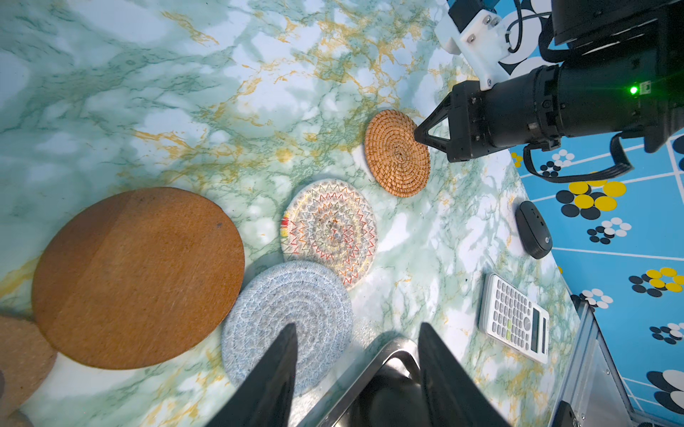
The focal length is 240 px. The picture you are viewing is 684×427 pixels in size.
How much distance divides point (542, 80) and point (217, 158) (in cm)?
26.8

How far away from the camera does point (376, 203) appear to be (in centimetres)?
27.9

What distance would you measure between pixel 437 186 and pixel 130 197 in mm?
324

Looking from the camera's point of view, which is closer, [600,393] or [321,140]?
[321,140]

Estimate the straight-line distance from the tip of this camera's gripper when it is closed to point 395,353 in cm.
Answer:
19.1

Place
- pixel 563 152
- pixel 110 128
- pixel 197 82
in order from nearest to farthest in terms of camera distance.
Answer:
pixel 110 128
pixel 197 82
pixel 563 152

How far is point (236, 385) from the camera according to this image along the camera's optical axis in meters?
0.18

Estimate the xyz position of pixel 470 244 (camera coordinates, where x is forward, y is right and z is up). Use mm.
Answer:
(358, 175, -62)

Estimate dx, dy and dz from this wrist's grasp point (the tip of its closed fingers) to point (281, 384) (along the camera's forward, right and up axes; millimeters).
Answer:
(-18, -23, -5)

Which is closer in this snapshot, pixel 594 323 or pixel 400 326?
pixel 400 326

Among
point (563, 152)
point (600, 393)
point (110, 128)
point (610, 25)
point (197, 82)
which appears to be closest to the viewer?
point (610, 25)

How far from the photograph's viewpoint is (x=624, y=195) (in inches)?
16.07

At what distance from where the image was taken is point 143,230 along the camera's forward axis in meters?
0.16

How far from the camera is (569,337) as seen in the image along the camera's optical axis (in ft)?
1.53

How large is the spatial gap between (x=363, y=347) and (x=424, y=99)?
1.040 feet

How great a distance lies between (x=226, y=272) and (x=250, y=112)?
13.3 centimetres

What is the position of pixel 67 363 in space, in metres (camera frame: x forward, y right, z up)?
(0.145, -0.173, -0.092)

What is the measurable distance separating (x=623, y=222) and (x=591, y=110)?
423mm

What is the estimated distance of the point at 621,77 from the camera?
15.0 cm

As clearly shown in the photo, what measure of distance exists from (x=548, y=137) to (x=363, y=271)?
0.20 meters

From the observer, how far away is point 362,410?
0.727 ft

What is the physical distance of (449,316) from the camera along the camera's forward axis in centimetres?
31.2

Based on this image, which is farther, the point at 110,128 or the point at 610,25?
the point at 110,128

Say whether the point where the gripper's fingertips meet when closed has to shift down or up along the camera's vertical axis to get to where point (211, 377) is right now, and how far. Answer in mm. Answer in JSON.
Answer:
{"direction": "down", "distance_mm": 75}

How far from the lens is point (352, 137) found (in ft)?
0.90

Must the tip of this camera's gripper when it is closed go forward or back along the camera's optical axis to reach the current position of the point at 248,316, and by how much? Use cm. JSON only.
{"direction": "forward", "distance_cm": 9.9}

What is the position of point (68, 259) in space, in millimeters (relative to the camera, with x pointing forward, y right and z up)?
(144, -171, -33)
